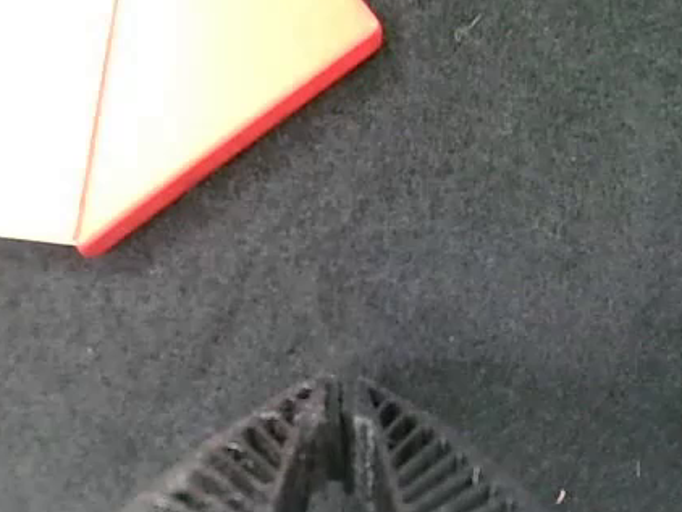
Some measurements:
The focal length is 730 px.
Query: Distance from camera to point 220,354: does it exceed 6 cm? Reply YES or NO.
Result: YES.
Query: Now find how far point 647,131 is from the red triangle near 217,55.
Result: ~9.5 cm.
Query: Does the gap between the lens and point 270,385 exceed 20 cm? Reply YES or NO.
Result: NO.
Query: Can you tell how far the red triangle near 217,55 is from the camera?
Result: ~16.1 cm.
